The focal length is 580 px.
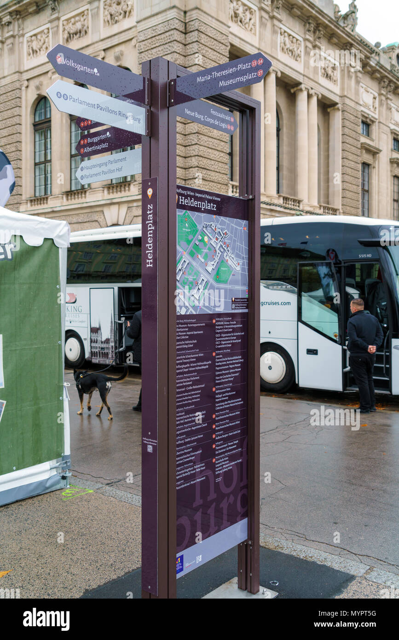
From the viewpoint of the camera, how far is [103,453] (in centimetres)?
747

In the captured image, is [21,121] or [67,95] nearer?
[67,95]

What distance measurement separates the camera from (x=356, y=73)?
3278 cm

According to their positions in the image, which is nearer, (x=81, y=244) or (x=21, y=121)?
(x=81, y=244)

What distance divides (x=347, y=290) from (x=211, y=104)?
8.73 metres

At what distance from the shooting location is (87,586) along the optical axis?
152 inches

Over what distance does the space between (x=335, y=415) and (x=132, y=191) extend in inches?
645

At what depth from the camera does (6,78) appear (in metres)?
29.6

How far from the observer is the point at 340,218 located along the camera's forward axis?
1170cm

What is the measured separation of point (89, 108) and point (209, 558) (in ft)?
8.72

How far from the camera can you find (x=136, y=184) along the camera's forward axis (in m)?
23.6

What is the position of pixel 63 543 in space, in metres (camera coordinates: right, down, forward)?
(-1.08, 1.78, 4.58)

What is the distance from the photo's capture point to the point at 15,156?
29.5 meters

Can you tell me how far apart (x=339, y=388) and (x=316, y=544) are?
22.6 ft

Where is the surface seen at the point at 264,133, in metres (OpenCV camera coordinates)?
(3.08, -8.76, 27.12)

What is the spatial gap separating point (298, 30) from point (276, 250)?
2006 centimetres

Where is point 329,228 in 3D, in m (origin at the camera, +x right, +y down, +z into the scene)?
(2.66, -1.88, 11.79)

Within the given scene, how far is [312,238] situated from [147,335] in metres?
9.49

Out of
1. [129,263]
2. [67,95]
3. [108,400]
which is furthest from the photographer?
[129,263]

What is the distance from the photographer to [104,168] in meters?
3.33

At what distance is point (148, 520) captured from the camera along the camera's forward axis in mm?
3180

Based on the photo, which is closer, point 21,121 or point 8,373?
point 8,373

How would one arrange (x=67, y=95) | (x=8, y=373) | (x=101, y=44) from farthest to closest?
1. (x=101, y=44)
2. (x=8, y=373)
3. (x=67, y=95)
